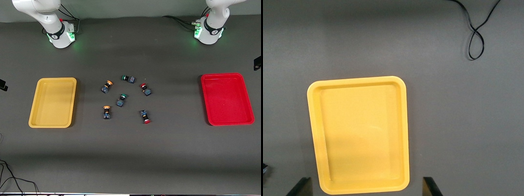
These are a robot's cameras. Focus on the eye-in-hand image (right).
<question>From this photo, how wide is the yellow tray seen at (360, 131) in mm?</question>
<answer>around 264 millimeters</answer>
